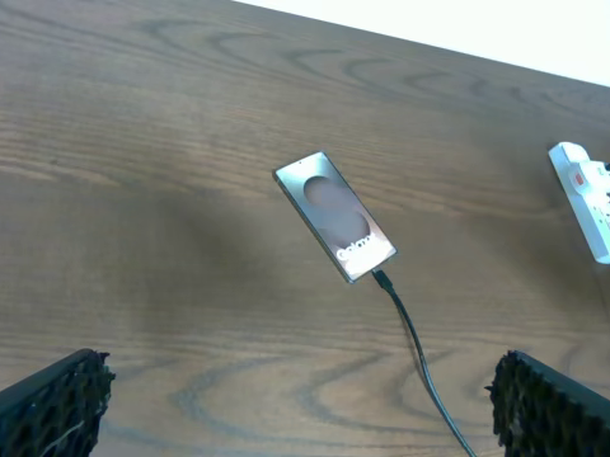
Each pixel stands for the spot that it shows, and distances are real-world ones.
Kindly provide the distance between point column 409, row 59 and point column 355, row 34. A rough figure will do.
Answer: ~10 centimetres.
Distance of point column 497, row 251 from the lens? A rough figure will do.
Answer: ~55 centimetres.
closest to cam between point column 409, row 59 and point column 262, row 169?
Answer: Point column 262, row 169.
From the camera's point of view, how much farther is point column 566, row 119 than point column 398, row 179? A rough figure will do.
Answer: ~19 centimetres.
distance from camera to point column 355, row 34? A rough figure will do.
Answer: ~67 centimetres.
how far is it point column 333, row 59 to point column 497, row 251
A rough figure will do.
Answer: ~37 centimetres.
